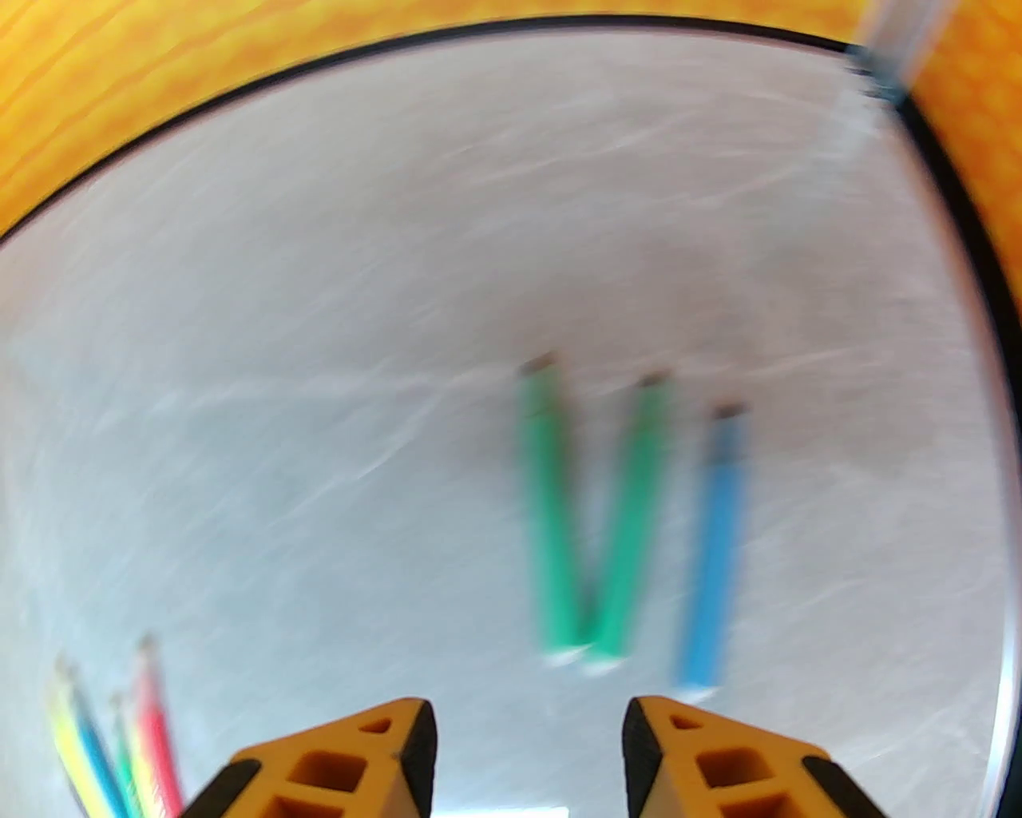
If I poke the blue pen at (700,663) on its left side, will it slide toward the centre of the photo?
Answer: no
Would the blue pen at (700,663) be on the left or right hand side of a person facing the camera head-on?
Answer: left
In image coordinates where y increases downward, which object has the smaller y value: the green pen at (544,427) or the blue pen at (700,663)?
Answer: the green pen
Using top-left origin pixel coordinates, which of the green pen at (544,427) or the blue pen at (700,663) has the minimum vertical coordinate?
Answer: the green pen
